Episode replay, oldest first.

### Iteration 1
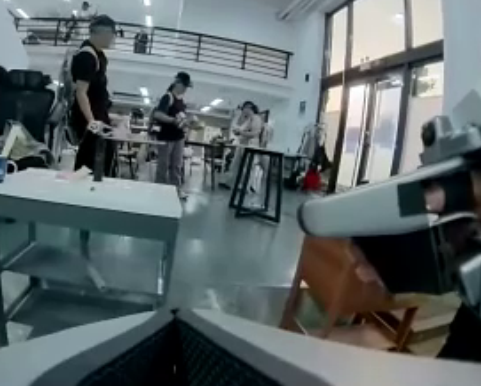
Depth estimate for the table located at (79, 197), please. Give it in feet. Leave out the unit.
3

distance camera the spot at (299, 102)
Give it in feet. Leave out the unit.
22

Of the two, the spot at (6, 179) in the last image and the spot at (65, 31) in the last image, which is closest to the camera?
spot at (6, 179) in the last image


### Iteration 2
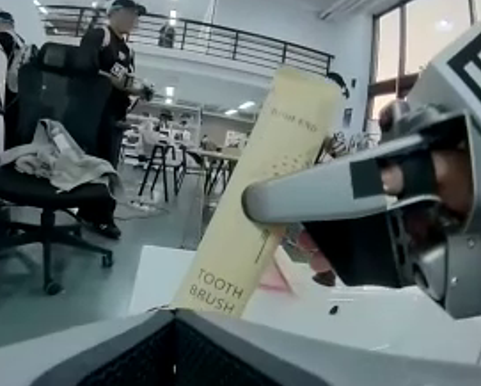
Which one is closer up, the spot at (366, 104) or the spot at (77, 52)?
spot at (77, 52)

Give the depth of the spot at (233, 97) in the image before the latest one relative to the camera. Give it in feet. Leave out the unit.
22

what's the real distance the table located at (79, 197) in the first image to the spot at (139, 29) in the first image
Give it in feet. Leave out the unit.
23

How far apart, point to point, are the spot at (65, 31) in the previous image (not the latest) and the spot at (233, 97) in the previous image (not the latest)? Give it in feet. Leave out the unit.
16

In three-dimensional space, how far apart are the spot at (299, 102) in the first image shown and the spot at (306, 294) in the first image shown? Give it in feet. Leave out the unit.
20

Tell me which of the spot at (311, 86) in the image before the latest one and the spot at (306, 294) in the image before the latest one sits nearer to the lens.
spot at (306, 294) in the image before the latest one

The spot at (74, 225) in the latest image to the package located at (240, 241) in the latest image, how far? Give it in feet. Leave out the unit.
5

